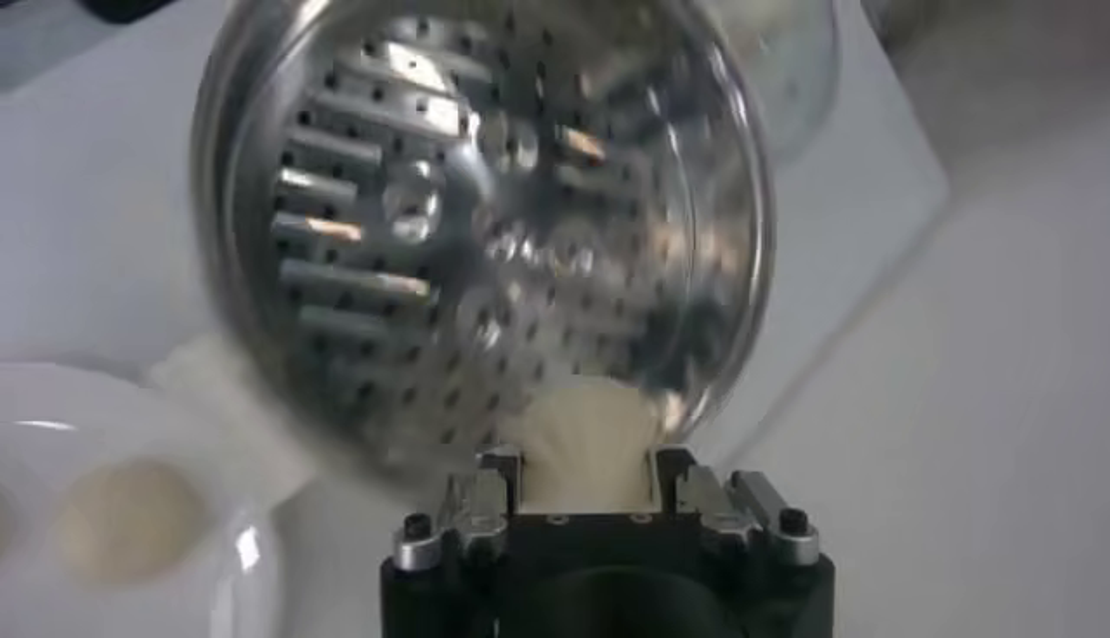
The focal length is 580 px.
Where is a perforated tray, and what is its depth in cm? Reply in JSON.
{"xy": [503, 243], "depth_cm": 35.6}
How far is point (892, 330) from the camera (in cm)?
61.9
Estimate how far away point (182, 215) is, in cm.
40.0
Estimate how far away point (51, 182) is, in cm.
37.2
